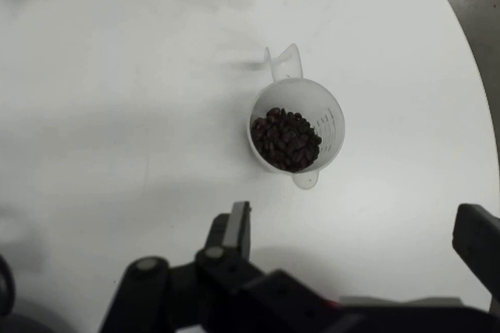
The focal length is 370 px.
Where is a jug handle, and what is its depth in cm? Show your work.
Location: (285, 65)
Opposite edges: (269, 65), (300, 60)
Size in the image = √((300 − 269)² + (65 − 60)²) = 31 px
Real size ≈ 3.4 cm
Depth = focal length × real size / size in the image = 370 × 3.4 / 31 = 40.6 cm
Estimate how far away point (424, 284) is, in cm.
41.4
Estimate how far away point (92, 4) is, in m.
0.387
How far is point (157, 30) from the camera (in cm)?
39.4
